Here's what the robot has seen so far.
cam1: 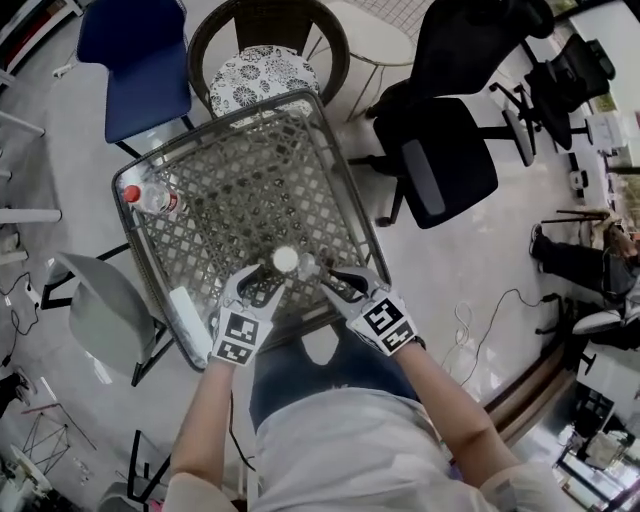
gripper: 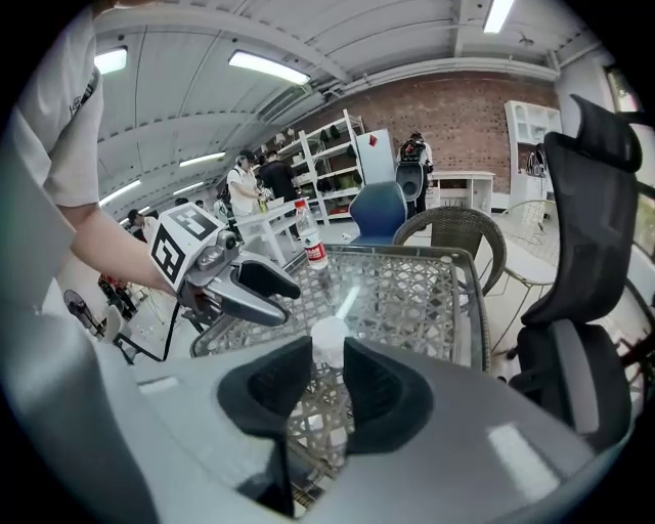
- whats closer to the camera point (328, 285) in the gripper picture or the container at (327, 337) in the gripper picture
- The container at (327, 337) in the gripper picture is closer.
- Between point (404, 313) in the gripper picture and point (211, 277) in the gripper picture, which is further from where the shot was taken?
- Point (404, 313) in the gripper picture, I'd say.
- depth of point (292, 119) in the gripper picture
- About 283.4 cm.
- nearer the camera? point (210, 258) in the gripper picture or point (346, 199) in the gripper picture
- Point (210, 258) in the gripper picture sits closer.
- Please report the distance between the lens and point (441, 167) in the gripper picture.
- 215.3 cm, roughly.
